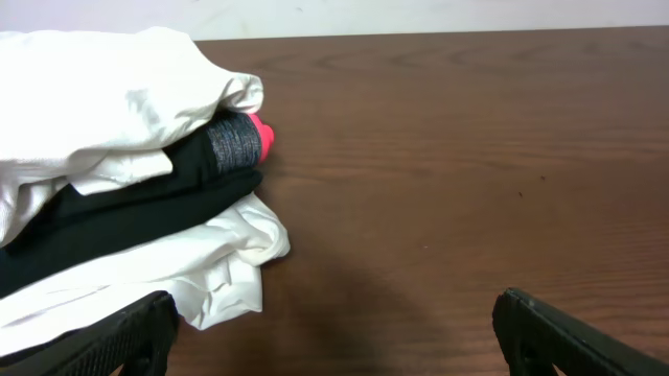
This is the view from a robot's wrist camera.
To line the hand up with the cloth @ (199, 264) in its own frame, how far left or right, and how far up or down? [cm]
left: 8.5 centimeters, then down: 6.2 centimeters
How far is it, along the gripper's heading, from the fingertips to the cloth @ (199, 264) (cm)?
around 9.6 centimeters
